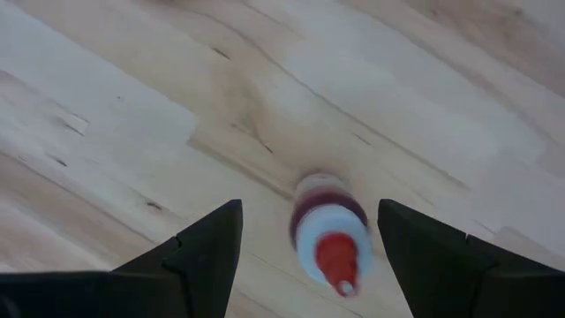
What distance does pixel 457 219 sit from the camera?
0.195 meters

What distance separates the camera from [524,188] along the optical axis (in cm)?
19.0

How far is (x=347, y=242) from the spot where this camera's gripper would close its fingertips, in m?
0.018

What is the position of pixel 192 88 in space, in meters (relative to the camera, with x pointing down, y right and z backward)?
(-0.049, -0.062, -0.197)

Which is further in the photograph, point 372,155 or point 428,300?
point 372,155

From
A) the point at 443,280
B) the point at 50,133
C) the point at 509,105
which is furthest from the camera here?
the point at 50,133

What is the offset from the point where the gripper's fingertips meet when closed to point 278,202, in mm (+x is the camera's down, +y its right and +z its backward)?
(11, -14, -92)

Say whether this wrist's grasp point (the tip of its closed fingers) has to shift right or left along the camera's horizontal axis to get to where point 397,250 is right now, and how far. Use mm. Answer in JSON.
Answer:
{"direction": "right", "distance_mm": 26}

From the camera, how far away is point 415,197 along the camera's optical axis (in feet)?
0.640

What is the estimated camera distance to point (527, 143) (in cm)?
18.8

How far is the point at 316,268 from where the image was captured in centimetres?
10.8

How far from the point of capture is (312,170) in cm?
19.7

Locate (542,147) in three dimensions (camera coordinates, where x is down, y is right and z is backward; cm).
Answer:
(-0.8, 17.1, -18.7)

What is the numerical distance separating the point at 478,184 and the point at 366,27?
0.421 ft

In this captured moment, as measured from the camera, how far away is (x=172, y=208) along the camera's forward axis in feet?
0.674

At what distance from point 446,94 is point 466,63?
2.3 cm

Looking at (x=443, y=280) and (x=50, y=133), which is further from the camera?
(x=50, y=133)

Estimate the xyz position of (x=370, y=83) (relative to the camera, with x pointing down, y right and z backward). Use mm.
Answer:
(-51, 57, -189)

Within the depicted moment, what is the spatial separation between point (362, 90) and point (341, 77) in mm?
17

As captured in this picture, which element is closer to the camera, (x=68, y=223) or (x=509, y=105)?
(x=509, y=105)

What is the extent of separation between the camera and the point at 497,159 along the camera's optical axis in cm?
19.0

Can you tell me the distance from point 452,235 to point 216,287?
2.53 inches

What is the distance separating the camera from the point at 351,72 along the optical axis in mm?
189

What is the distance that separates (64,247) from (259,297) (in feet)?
0.496

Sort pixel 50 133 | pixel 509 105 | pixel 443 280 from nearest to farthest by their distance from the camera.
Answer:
pixel 443 280 → pixel 509 105 → pixel 50 133

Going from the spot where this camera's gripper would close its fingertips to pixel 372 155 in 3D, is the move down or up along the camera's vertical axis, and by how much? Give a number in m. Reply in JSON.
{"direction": "up", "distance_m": 0.022}

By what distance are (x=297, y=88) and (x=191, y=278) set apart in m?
0.152
